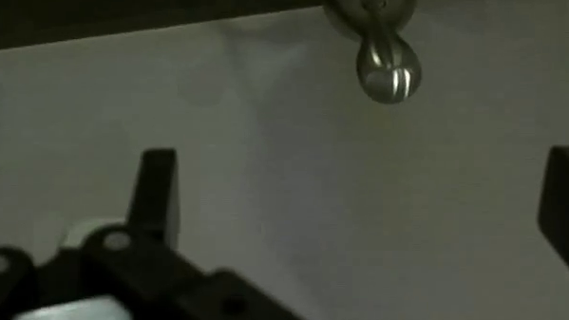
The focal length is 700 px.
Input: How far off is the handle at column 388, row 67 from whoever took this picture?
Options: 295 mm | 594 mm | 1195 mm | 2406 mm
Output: 295 mm
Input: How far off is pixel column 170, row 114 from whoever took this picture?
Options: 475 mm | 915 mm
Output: 475 mm
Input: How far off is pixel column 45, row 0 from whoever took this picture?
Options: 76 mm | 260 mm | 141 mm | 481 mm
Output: 481 mm
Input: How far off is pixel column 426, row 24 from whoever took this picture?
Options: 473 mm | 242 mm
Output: 473 mm
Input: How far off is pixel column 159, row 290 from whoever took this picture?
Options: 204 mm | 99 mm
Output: 99 mm
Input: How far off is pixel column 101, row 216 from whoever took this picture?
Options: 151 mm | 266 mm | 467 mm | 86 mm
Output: 467 mm
